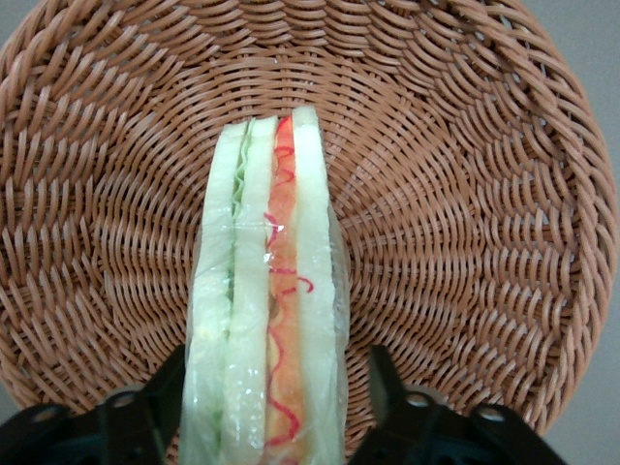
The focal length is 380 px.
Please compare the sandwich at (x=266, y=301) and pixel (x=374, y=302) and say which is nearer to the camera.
the sandwich at (x=266, y=301)
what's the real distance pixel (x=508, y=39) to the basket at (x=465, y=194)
0.079 meters
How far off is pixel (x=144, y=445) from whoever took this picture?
0.085 meters
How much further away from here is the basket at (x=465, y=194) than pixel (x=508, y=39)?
0.059 meters
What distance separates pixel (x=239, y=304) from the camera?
0.125 meters
